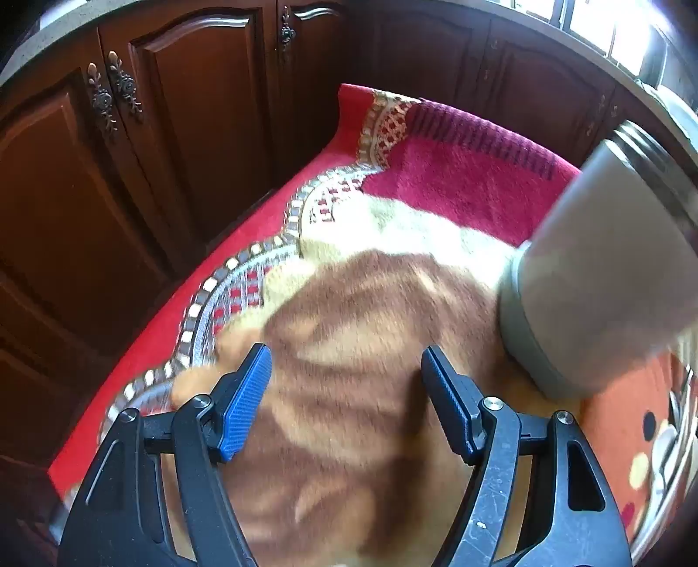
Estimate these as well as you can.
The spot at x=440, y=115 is 4.7 cm above the table.
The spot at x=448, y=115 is 5.0 cm above the table.
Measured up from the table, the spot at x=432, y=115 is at 4.6 cm.
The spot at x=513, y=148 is 4.6 cm above the table.
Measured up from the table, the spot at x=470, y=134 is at 4.3 cm.
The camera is 12.0 cm above the table.
